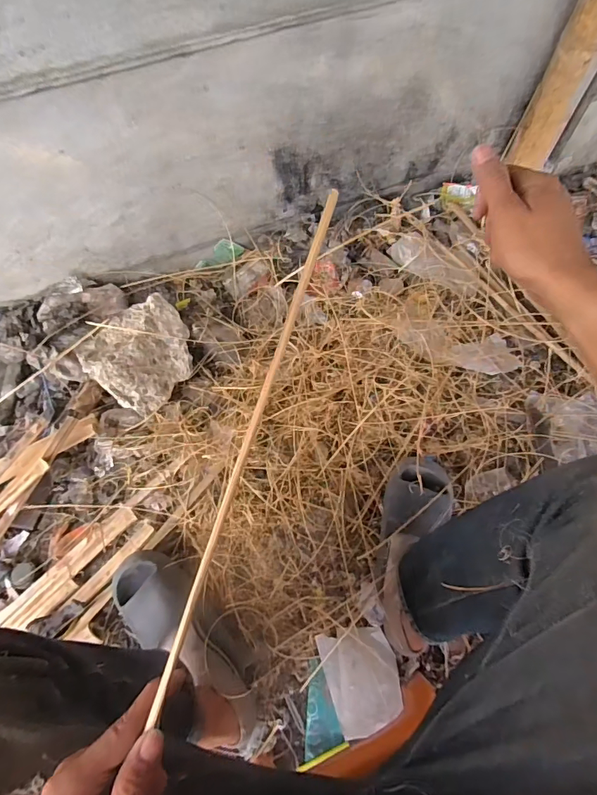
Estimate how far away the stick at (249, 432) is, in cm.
29.4
